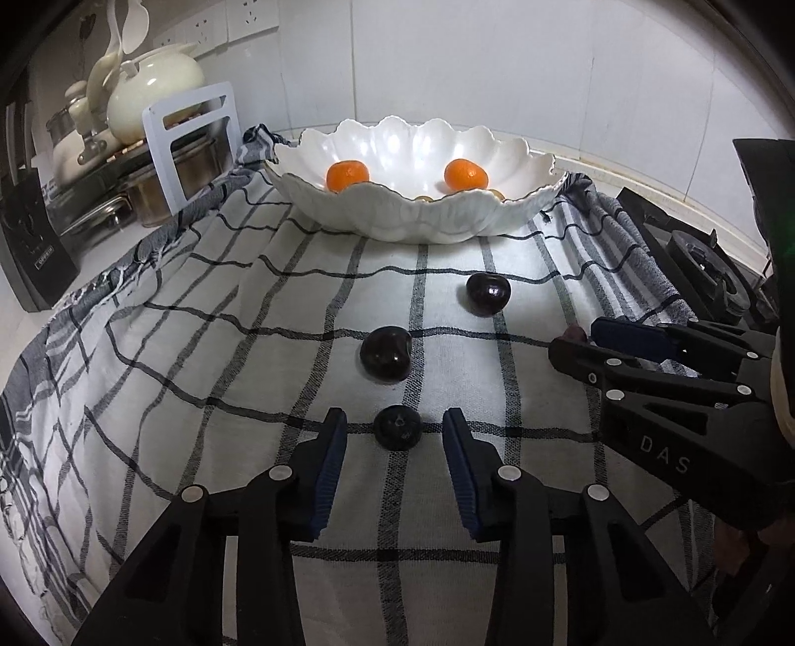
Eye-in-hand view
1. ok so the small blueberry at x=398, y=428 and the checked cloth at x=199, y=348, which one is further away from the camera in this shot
The checked cloth.
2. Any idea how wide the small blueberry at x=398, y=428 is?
Approximately 2.2 centimeters.
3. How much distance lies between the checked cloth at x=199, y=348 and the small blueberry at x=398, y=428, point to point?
Approximately 14.1 centimeters.
